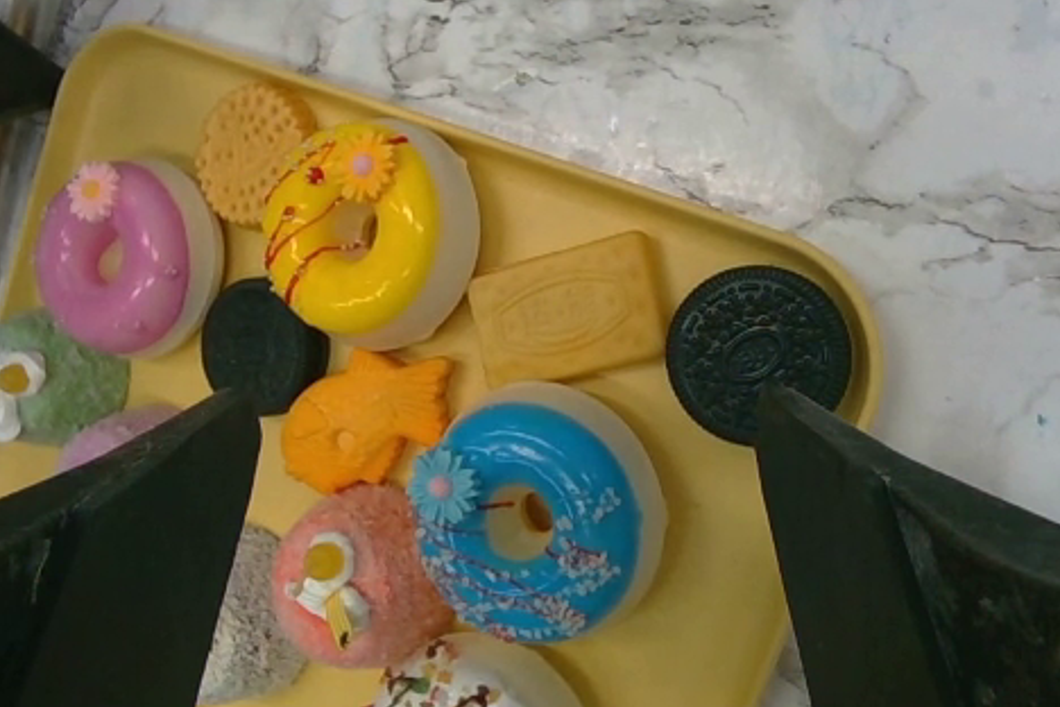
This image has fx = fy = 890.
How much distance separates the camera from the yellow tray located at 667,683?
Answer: Roughly 9.4 inches from the viewpoint.
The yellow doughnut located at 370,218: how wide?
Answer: That'd be about 2.5 inches.
